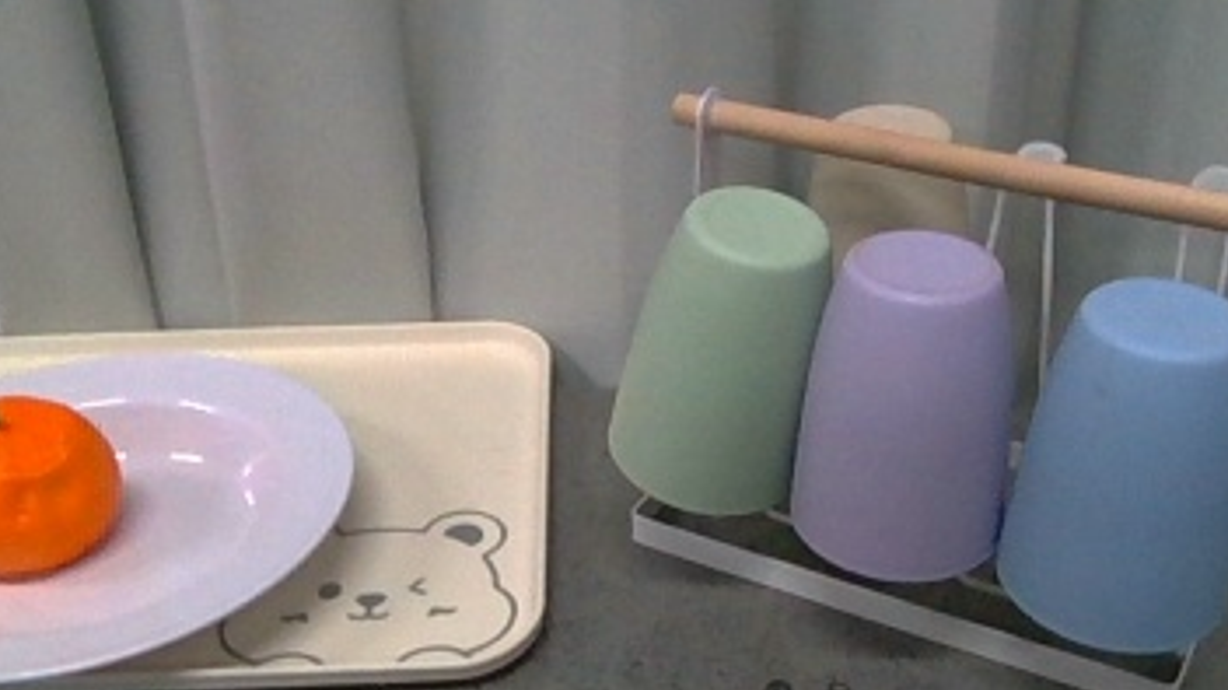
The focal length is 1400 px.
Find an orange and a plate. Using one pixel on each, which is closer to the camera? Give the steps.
Orange: pixel (19, 485), depth ≈ 54.0 cm
Plate: pixel (229, 450), depth ≈ 63.8 cm
Depths: 54.0 < 63.8
Closer to the camera: orange
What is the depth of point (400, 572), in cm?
57.6
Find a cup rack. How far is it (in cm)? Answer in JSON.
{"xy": [970, 614], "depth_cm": 54.0}
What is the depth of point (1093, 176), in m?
0.49
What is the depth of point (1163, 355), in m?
0.41
